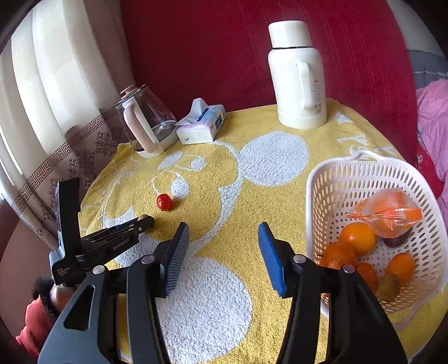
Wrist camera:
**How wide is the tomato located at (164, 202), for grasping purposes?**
Best guess: 3.0 centimetres.

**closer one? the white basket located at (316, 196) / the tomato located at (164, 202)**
Closer: the white basket

